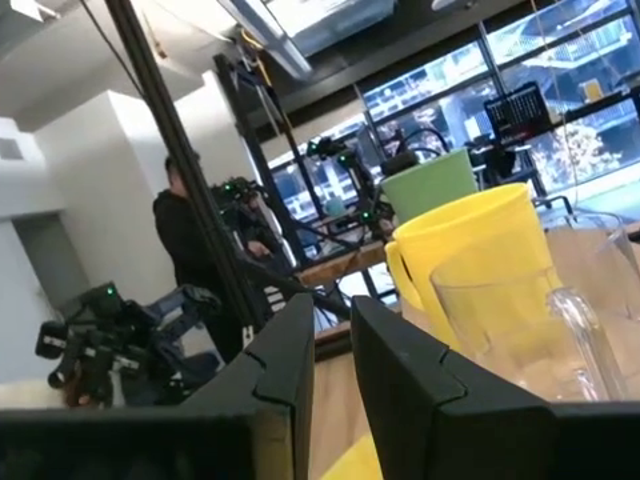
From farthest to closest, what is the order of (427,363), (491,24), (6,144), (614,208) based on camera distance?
(491,24) > (614,208) > (6,144) > (427,363)

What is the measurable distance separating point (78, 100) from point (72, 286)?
1.70 metres

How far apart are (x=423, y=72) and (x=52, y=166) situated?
12.411 feet

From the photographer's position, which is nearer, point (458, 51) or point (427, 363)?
point (427, 363)

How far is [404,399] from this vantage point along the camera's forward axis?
0.07 m

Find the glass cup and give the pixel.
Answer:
(556, 320)

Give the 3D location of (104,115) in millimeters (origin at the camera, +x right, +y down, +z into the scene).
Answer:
(-1937, -1121, 3799)

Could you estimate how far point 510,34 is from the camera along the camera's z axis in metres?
4.37

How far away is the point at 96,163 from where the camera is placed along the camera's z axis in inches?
152.03

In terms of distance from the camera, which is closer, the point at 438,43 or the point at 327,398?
the point at 327,398

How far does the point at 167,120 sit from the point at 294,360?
757mm

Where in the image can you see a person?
(190, 254)

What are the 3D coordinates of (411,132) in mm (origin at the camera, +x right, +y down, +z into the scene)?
(959, -1135, 4637)

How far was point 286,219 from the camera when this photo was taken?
7.467 feet

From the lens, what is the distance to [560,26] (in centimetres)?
430.1

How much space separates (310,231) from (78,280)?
2821 millimetres

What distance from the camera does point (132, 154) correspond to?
3.79 meters

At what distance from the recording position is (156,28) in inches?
132.05

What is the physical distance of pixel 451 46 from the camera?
4477 mm
